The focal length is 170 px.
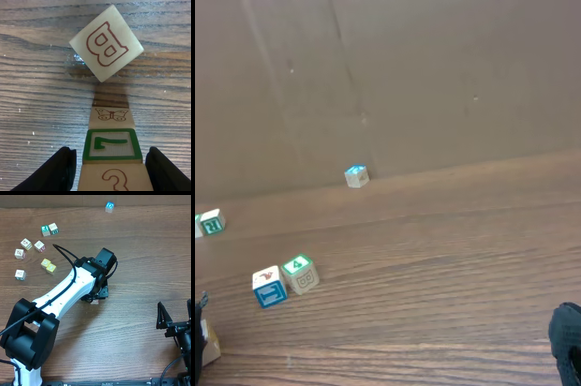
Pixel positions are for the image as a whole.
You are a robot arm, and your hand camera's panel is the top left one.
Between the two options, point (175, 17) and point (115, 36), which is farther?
point (175, 17)

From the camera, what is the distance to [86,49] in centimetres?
9.3

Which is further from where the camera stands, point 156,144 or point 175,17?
point 156,144

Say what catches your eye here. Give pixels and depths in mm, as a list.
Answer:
- tower (112, 144): 91 mm

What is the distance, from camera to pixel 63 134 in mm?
148

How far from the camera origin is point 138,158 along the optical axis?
0.081m

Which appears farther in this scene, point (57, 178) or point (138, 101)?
point (138, 101)

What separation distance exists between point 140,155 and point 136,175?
0.012 m

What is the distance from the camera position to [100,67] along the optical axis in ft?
0.316

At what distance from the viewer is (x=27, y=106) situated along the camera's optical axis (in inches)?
5.53

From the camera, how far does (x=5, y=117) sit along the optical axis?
0.475ft

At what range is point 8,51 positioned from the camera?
126 mm

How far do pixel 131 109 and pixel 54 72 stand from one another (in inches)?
2.61

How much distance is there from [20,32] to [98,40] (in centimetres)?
6.3

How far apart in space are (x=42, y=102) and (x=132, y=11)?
94 millimetres

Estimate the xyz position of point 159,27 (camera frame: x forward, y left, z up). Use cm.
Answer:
(11.6, -4.4, 4.7)

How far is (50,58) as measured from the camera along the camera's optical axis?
12.6 cm

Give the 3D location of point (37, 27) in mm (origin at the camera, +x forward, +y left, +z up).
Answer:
(120, 40, 46)
